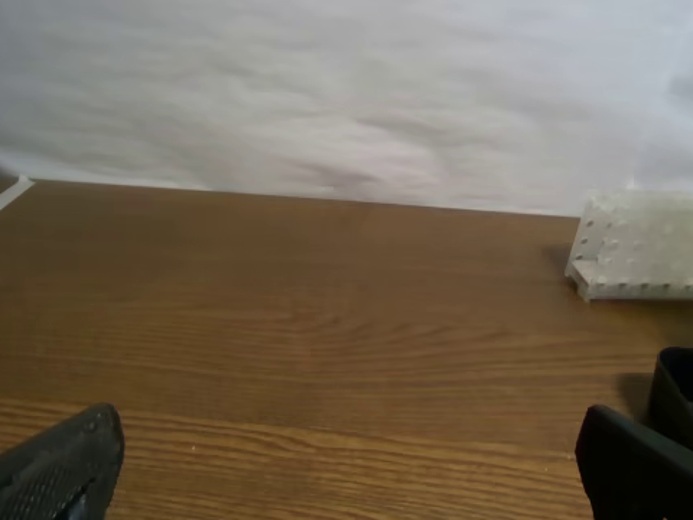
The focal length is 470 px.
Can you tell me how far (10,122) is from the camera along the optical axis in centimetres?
64.1

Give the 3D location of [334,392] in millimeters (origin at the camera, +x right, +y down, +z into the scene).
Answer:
(-9, 95, 335)

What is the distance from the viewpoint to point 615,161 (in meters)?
0.58

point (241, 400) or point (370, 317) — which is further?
point (370, 317)

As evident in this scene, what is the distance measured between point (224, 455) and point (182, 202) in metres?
0.41

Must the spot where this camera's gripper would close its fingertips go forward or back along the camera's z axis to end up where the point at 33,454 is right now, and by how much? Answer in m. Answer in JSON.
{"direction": "back", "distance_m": 0.022}

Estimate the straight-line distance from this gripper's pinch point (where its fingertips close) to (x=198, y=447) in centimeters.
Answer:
23.2

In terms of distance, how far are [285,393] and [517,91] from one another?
0.44 metres

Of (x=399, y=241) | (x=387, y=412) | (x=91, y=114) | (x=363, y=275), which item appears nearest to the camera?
(x=387, y=412)

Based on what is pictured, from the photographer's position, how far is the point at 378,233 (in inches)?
21.99

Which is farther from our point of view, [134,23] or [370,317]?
[134,23]

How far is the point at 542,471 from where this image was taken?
284mm

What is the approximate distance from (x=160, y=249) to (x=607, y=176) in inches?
21.54

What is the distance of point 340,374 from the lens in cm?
35.2

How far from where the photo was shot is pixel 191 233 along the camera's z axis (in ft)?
1.78

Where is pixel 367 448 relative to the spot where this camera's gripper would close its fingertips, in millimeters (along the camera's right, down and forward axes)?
(13, 83, 199)

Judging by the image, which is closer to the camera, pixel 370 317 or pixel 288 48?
pixel 370 317

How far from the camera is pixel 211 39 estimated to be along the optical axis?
1.849ft

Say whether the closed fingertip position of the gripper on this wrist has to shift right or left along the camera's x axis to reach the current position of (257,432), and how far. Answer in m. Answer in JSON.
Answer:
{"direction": "left", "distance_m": 0.058}

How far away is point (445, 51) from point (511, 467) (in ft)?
1.48

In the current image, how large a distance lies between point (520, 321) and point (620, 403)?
10.4 centimetres

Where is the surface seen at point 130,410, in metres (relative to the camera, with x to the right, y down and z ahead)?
(-0.147, 0.102, 0.316)

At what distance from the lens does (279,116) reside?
0.60 metres

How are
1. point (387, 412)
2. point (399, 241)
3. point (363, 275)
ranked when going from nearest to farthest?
point (387, 412)
point (363, 275)
point (399, 241)

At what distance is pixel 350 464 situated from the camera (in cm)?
28.5

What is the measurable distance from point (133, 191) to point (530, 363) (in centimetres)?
55.2

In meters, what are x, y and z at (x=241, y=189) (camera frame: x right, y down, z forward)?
(-0.146, -0.098, 0.654)
